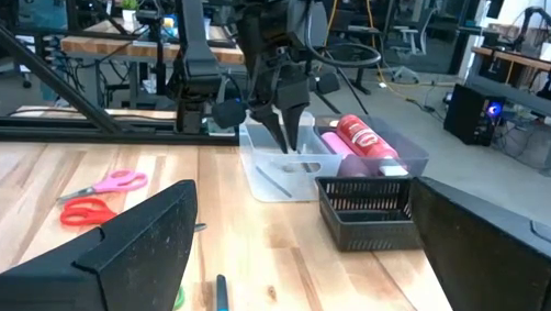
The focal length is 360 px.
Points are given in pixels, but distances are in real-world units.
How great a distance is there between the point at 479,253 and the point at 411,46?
5.28 meters

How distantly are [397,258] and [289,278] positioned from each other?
145mm

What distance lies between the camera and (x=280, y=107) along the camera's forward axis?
0.47 meters

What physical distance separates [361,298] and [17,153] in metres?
0.57

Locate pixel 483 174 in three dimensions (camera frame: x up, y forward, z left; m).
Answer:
(-0.148, 2.867, -1.670)

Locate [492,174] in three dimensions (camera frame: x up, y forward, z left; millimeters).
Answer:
(-149, 2885, -1752)

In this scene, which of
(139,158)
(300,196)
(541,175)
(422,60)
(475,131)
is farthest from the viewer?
(422,60)

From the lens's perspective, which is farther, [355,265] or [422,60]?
[422,60]

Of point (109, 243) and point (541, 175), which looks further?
point (541, 175)

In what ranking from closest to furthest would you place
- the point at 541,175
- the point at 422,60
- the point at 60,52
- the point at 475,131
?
the point at 60,52 < the point at 541,175 < the point at 475,131 < the point at 422,60

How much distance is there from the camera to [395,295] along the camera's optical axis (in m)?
0.40

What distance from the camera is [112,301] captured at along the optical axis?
66 mm

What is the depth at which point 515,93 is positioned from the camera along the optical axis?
3265 mm

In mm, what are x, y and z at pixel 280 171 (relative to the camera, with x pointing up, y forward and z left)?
(-23, 516, -7)

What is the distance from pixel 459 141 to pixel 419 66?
6.359ft

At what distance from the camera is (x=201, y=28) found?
627 millimetres

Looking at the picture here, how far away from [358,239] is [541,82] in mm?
3960

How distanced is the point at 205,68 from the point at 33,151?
31.9 cm

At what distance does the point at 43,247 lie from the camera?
401mm

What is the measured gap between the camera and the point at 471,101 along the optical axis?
134.32 inches

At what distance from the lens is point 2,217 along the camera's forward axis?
1.448 ft

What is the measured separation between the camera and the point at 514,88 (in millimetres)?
3346

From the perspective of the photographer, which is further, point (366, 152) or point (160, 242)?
point (366, 152)
